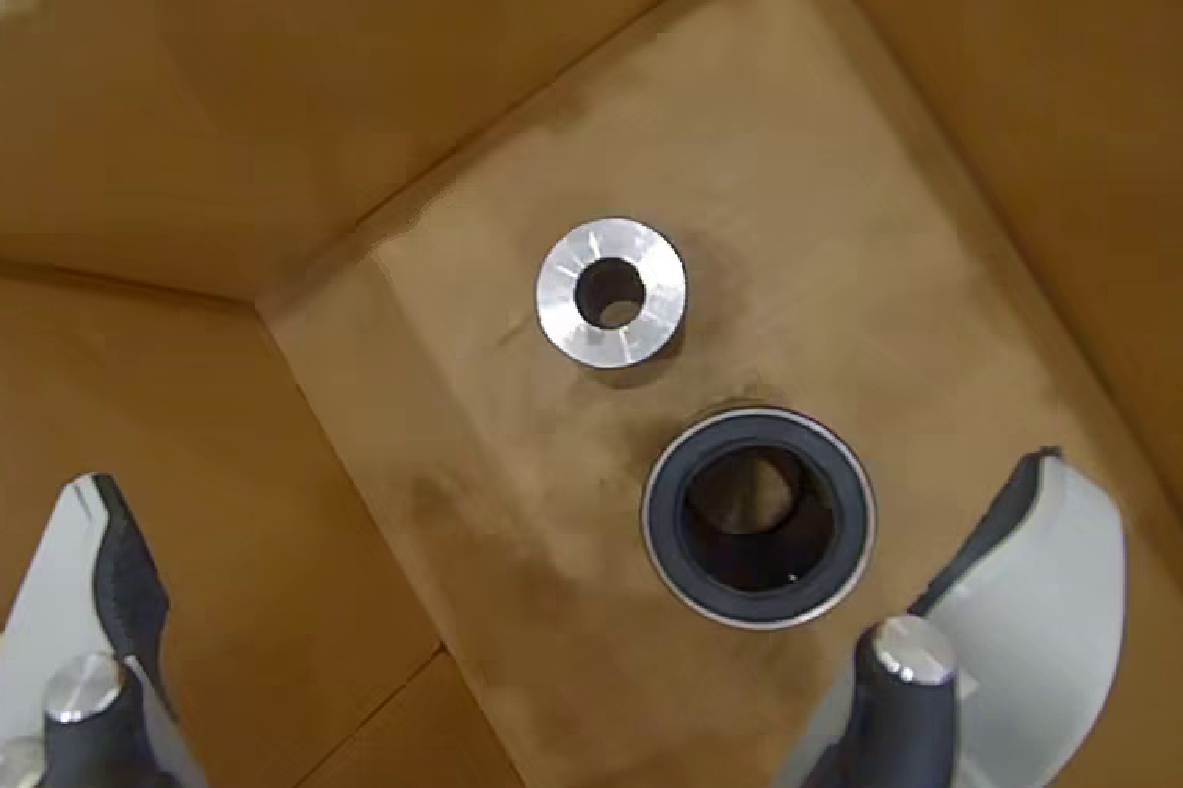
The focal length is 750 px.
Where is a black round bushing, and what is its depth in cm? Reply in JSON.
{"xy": [762, 508], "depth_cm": 22.3}
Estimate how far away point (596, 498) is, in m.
0.244
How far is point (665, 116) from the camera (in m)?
0.232
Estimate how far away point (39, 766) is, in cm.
7.7
